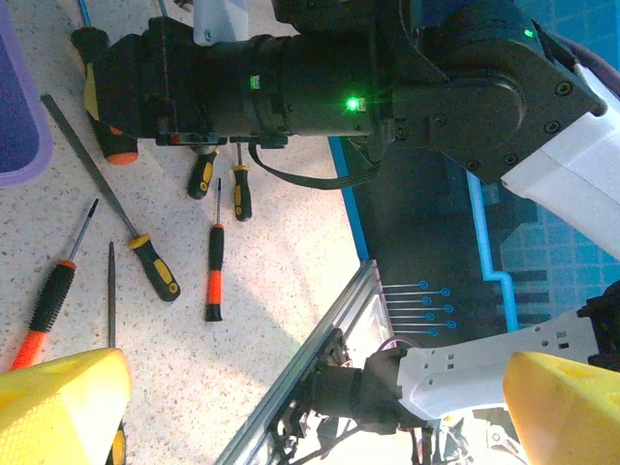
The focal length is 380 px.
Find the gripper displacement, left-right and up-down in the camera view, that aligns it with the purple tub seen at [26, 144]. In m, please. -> left 0.142, up 0.028
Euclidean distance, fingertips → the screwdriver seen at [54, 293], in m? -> 0.218
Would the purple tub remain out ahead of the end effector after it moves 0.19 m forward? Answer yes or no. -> No.
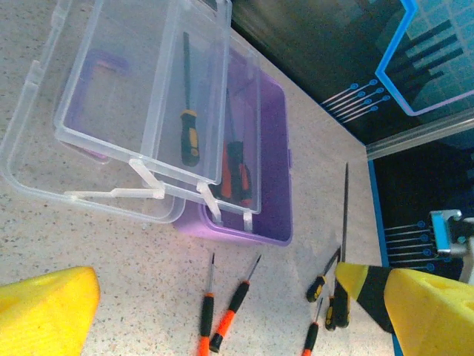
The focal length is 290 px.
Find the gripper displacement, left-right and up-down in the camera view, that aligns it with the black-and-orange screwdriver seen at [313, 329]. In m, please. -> right 0.117, down 0.352
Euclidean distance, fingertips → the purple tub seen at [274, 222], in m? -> 0.319
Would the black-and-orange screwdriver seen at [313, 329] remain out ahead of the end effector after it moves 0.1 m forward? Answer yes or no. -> Yes.
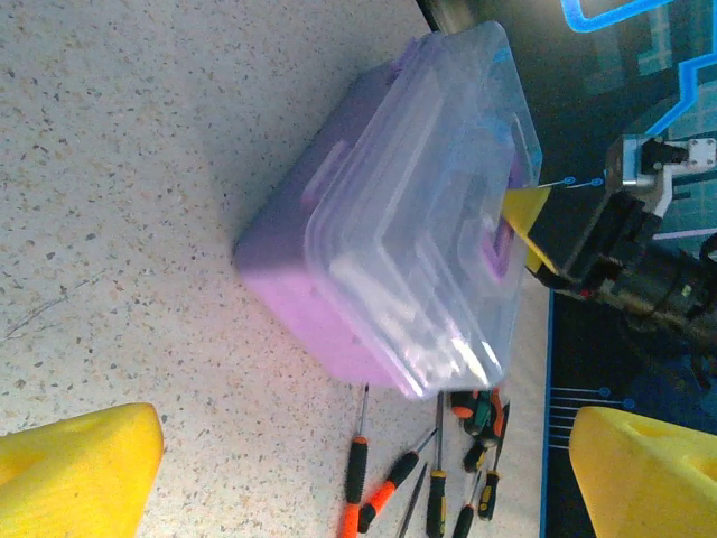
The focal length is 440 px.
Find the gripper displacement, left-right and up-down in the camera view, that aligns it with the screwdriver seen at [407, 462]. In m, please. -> right 0.038, down 0.255
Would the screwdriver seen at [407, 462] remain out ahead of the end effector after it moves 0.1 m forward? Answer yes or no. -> Yes.
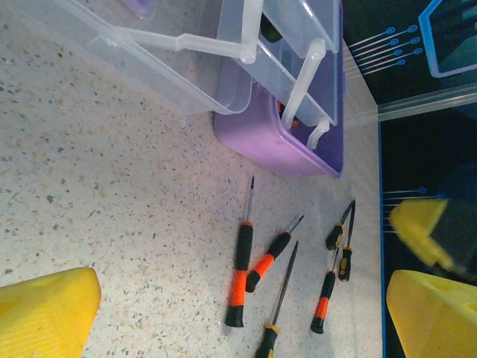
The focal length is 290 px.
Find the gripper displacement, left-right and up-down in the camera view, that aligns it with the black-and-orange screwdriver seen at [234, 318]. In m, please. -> left 0.007, down 0.151
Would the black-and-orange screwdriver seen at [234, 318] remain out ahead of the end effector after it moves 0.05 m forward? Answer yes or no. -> Yes.
